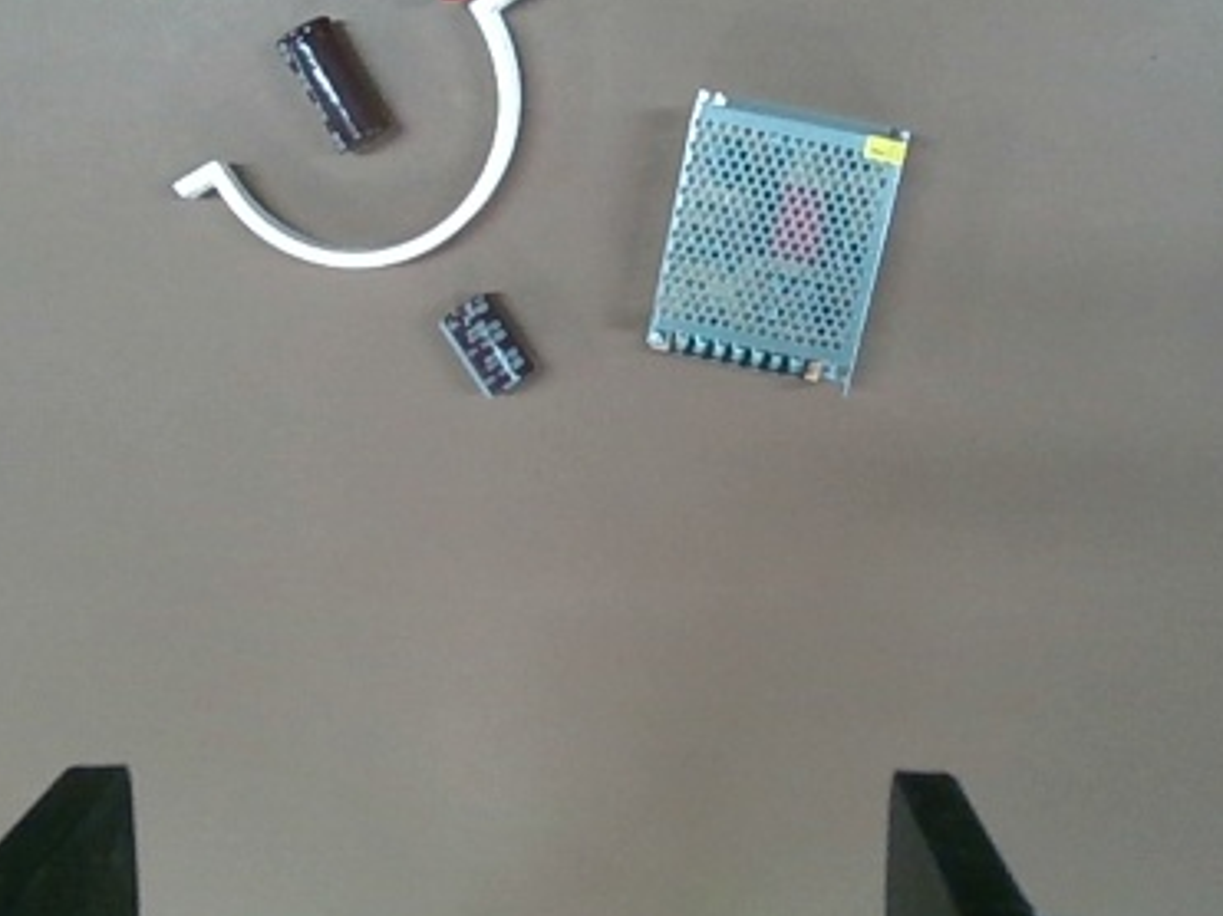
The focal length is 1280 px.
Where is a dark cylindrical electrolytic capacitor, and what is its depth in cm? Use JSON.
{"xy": [328, 84], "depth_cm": 61.4}
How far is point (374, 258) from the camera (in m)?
0.632
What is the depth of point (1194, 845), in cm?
69.6
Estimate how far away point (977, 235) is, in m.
0.635
